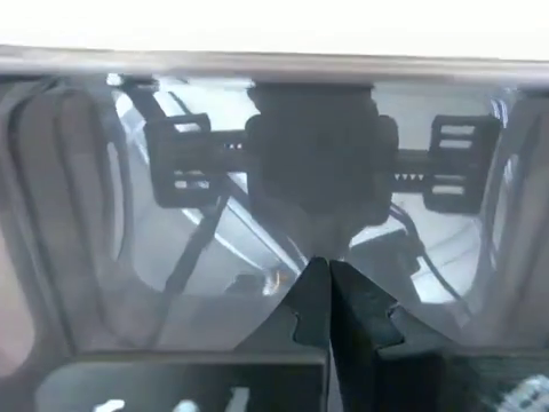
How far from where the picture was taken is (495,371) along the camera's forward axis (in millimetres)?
34

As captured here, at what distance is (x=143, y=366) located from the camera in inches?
1.37

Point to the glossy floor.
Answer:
(219, 263)

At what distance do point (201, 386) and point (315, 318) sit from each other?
36 mm

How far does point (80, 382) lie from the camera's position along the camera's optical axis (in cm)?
3.6

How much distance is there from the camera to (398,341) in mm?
59

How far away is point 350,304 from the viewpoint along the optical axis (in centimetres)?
7.6

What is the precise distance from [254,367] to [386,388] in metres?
0.034

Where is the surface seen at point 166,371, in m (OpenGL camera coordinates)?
(-0.010, -0.015, -0.035)

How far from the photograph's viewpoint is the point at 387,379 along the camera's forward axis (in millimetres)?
58

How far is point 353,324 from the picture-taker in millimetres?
73

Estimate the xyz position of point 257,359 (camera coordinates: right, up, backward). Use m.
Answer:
(-0.002, -0.014, -0.035)

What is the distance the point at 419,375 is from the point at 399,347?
11 millimetres

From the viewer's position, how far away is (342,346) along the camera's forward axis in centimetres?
8.4
